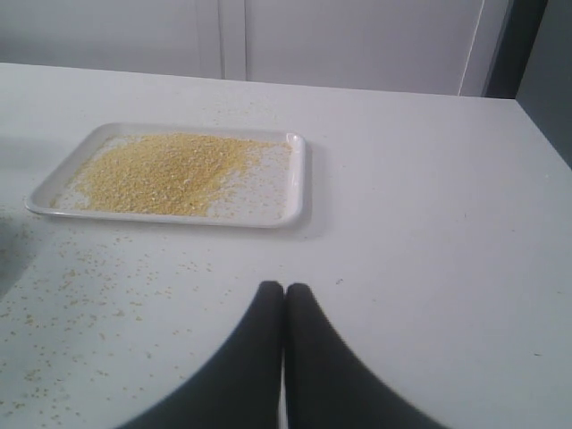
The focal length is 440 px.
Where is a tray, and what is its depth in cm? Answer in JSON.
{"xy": [266, 201], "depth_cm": 44.9}
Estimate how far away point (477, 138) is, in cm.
56.2
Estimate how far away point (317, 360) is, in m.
0.08
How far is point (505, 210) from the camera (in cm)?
44.0
